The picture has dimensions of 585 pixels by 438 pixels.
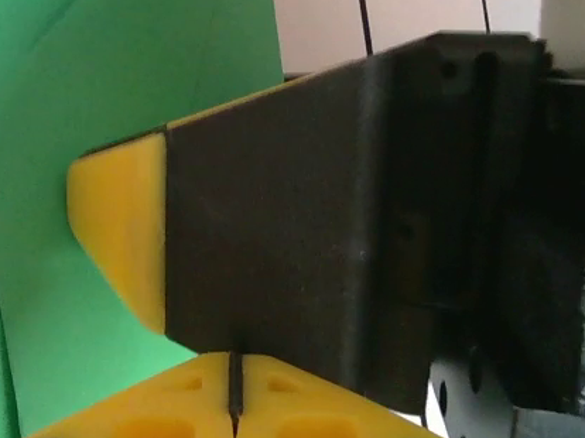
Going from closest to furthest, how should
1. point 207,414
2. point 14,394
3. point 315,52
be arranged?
point 207,414, point 14,394, point 315,52

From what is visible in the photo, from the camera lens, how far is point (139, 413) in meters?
0.072

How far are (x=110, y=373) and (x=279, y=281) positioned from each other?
59 mm

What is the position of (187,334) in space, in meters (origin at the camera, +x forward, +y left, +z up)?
(0.095, 0.018, -0.020)

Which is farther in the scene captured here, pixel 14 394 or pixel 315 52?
pixel 315 52

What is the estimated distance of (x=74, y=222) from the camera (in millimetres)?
116

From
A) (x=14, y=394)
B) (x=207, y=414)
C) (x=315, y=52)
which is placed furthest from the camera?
(x=315, y=52)

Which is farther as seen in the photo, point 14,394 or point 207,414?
point 14,394

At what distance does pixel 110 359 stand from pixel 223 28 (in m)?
0.092

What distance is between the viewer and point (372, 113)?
0.081 meters

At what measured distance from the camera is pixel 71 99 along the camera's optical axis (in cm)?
11.9

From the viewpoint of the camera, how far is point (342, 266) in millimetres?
87

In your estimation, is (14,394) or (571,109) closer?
(571,109)

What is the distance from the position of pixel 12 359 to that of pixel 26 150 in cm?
4.3

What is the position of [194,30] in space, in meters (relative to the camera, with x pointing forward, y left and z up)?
(0.145, 0.026, 0.051)

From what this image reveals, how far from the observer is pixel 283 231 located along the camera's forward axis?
3.43 inches

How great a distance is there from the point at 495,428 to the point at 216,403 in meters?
0.038

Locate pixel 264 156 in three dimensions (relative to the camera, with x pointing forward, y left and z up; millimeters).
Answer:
(85, 4, 10)

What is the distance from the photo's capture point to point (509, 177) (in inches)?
3.44

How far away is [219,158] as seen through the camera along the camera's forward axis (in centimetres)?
8.7

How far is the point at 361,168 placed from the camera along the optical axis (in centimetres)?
8.3

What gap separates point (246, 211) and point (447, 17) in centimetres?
19.4

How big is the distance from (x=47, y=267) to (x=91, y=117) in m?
0.035
